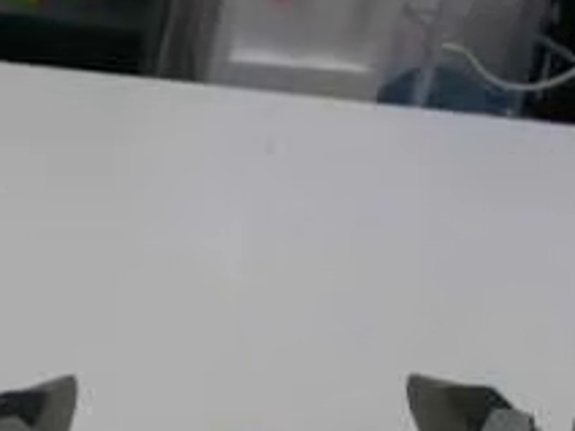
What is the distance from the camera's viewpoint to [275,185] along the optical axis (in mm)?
405

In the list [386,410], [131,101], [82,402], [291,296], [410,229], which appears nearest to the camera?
[82,402]

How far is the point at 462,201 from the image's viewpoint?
1.422 feet

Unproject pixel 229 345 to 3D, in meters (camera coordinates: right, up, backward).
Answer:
(-0.021, -0.044, -0.307)

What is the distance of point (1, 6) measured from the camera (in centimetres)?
131.3

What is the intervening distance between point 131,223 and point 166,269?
0.102ft

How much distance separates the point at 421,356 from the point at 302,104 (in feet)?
0.640

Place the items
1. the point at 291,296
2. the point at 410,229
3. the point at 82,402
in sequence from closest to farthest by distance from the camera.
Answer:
the point at 82,402, the point at 291,296, the point at 410,229

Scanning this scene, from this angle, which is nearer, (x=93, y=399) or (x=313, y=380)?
(x=93, y=399)

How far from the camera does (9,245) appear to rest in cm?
32.4

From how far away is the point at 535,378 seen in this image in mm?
333

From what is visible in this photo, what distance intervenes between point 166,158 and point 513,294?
0.160 meters

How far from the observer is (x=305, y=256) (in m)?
0.365

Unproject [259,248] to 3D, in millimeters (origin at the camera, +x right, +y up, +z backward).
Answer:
(-12, -13, -360)

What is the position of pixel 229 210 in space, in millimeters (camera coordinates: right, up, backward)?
(-25, 2, -378)

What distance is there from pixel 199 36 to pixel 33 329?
117.6cm

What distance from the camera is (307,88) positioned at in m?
1.451

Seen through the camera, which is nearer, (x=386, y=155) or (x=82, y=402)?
(x=82, y=402)

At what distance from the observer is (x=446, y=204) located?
42.7 centimetres

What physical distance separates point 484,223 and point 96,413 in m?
0.220

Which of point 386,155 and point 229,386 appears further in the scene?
point 386,155

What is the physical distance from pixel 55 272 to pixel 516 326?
7.00 inches

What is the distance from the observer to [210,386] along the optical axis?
289mm
